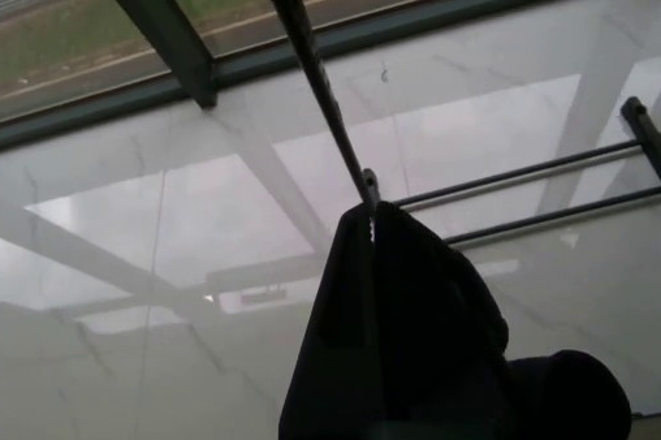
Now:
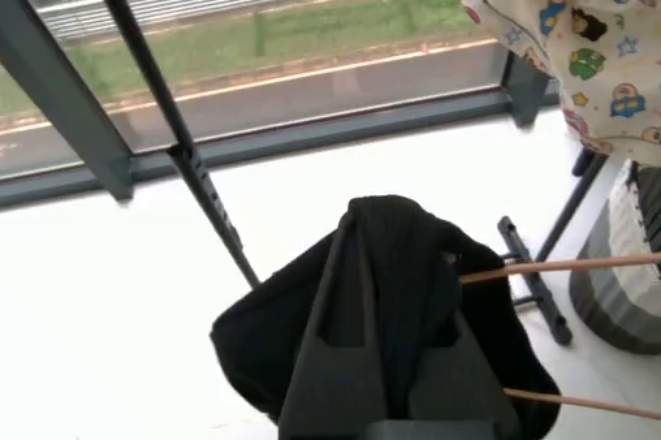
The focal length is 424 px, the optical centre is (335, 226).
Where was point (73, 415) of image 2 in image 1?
[184, 308]
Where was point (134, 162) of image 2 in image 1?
[215, 67]
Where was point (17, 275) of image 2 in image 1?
[120, 185]
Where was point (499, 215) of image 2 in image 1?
[625, 96]
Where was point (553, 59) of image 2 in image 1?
out of view
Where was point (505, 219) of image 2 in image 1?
[633, 100]
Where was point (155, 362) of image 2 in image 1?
[254, 261]
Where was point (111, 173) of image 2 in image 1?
[195, 80]
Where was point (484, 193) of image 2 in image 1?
[604, 74]
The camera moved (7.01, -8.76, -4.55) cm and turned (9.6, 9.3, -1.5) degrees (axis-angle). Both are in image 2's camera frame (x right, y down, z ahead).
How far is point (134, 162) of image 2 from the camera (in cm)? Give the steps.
Same point in image 1: (215, 67)
Lens distortion: small
With the camera's turn undone = (215, 67) rotated by (-9.6, -9.3, 1.5) degrees = (148, 133)
Disparity in y = 133 − 162 = -29 px
Pixels from centre = 133 − 226 = -93 px
Depth = (focal length × move down − pixels from centre × move ahead) ÷ disparity = (424 × (-8.76) − (-93) × (-4.55)) ÷ (-29) = (-3714.24 − 423.15) ÷ (-29) = -4137.39 ÷ (-29) = 142.7 cm
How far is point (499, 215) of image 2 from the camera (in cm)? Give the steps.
Same point in image 1: (625, 96)
Lens distortion: small
With the camera's turn undone = (625, 96) rotated by (-9.6, -9.3, 1.5) degrees = (528, 184)
Disparity in y = 184 − 215 = -31 px
Pixels from centre = 184 − 226 = -42 px
Depth = (focal length × move down − pixels from centre × move ahead) ÷ disparity = (424 × (-8.76) − (-42) × (-4.55)) ÷ (-31) = (-3714.24 − 191.1) ÷ (-31) = -3905.34 ÷ (-31) = 126.0 cm
